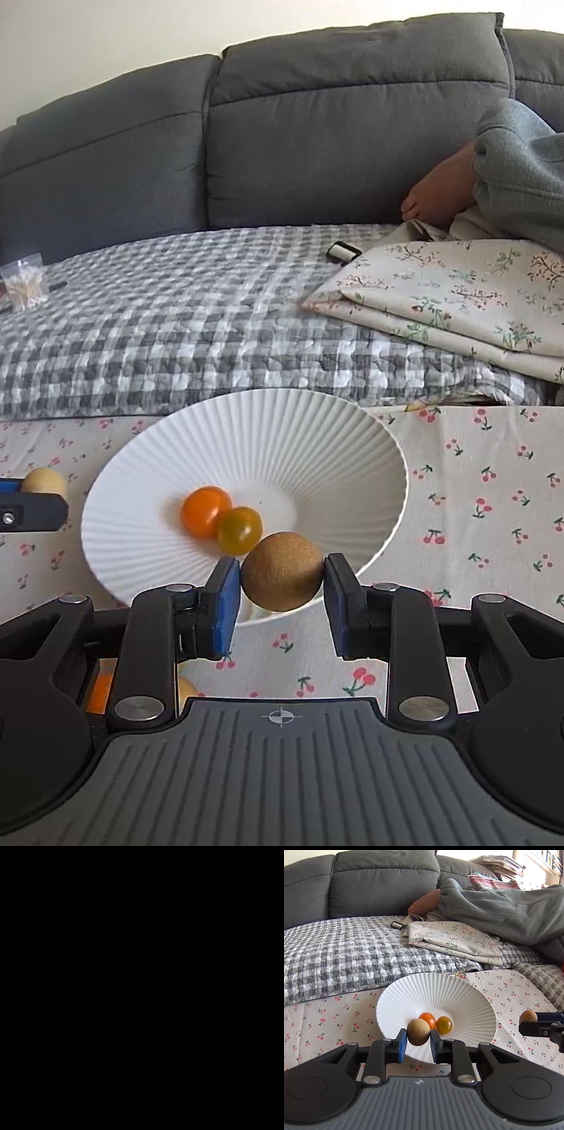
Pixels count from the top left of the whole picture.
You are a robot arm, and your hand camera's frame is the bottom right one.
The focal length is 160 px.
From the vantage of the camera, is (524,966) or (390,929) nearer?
(524,966)

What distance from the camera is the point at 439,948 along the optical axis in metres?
0.434

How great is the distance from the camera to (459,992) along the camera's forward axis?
0.340m

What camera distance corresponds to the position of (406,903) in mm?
719

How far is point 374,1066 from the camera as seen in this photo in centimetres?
6.9

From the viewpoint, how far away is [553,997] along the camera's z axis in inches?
14.10

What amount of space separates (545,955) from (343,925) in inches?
34.75

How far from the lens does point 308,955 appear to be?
328 mm

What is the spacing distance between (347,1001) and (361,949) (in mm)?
141

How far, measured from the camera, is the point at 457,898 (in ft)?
1.719

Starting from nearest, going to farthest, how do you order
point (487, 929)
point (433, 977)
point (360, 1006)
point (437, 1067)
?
point (437, 1067)
point (360, 1006)
point (433, 977)
point (487, 929)

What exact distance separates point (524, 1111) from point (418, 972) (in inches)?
14.41

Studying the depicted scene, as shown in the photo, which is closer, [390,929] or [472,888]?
[390,929]

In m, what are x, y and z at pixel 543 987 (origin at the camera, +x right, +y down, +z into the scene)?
(0.365, -0.012, 0.392)

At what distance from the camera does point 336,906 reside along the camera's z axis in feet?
2.098

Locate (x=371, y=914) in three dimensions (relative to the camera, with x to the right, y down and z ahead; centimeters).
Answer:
(-25.5, -37.5, 70.3)

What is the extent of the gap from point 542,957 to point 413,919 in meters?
0.624
